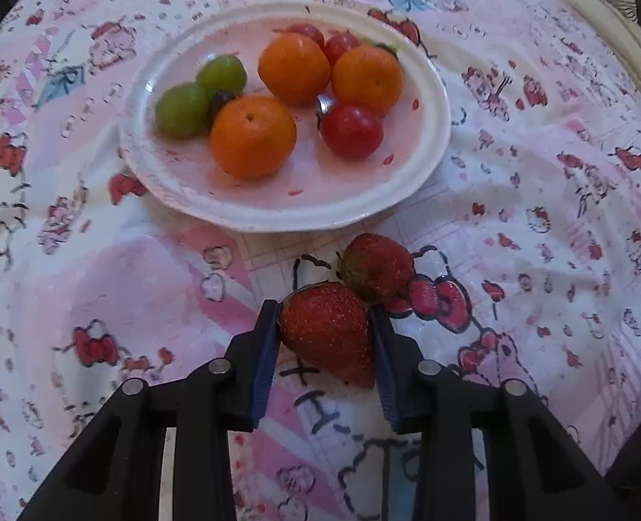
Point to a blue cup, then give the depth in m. Blue cup not found
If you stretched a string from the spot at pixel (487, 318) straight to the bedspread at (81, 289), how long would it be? Around 0.202 meters
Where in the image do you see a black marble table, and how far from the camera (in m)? Not found
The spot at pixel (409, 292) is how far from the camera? Around 0.142 meters
